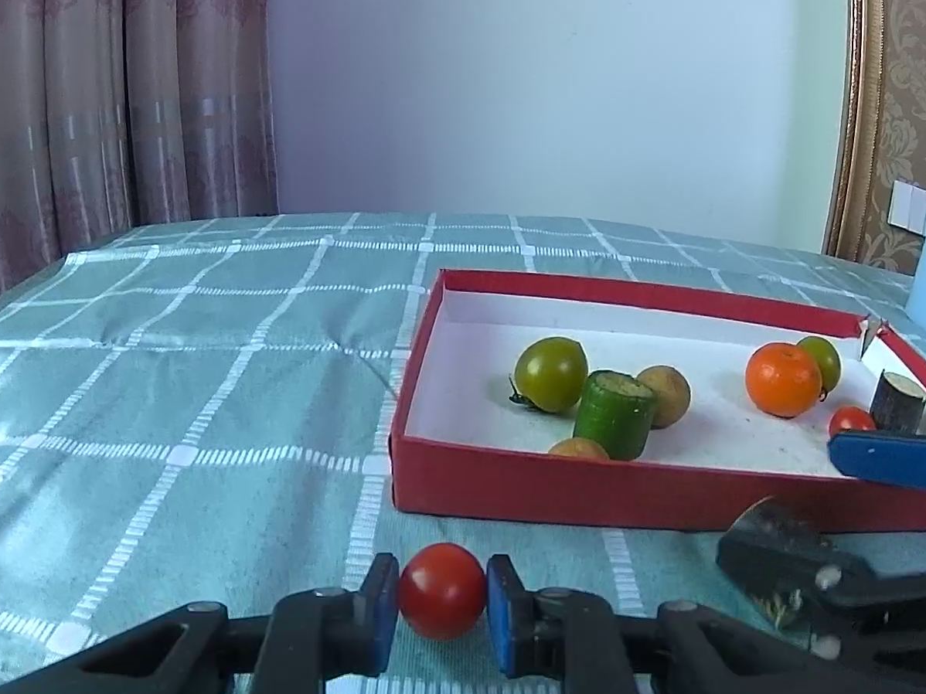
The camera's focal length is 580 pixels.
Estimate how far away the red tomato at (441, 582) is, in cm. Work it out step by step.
Real size: about 2.5 cm
Edge pixels: (441, 543), (441, 640)
Size in pixels = 640 - 543 = 97 px
Depth = focal length * real size / size in pixels = 580 * 2.5 / 97 = 14.9 cm
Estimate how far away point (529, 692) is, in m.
0.151
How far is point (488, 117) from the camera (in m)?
1.074
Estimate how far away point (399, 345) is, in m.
0.336
